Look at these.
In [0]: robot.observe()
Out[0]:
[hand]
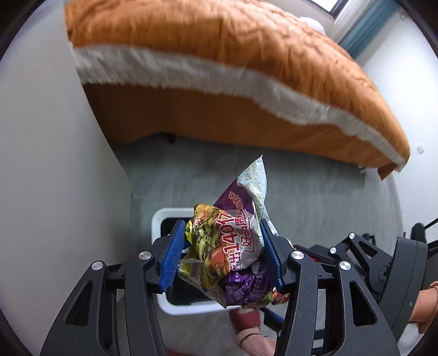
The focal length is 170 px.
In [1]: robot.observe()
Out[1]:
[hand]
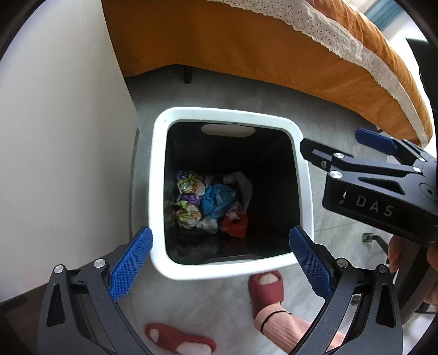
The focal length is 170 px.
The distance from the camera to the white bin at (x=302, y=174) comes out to 0.205 meters.
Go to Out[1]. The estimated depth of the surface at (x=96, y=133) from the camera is 0.194 meters.
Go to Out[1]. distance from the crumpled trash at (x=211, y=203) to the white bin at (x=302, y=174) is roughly 0.237 meters
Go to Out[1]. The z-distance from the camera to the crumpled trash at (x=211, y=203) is 0.395 meters.
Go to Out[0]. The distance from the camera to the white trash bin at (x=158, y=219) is 0.286 meters.
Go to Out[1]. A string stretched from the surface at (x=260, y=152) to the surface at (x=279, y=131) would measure 0.082 meters.
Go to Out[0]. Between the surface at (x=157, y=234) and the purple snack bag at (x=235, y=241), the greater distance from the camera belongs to the surface at (x=157, y=234).
